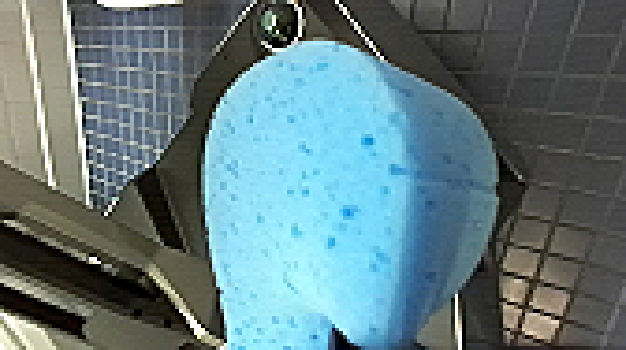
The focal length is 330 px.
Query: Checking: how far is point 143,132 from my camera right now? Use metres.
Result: 0.929
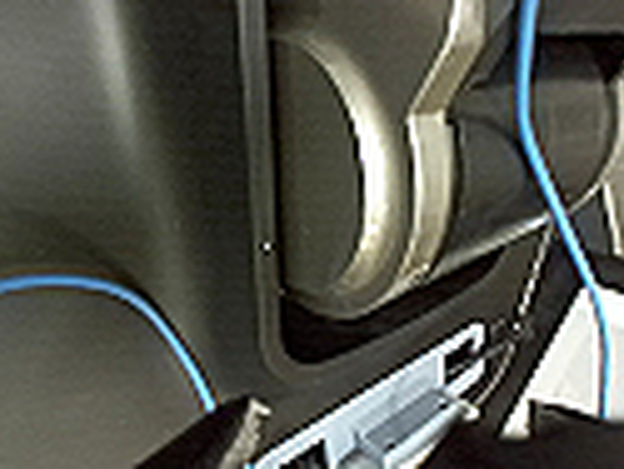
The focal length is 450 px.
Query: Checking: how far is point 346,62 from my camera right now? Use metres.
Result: 0.139
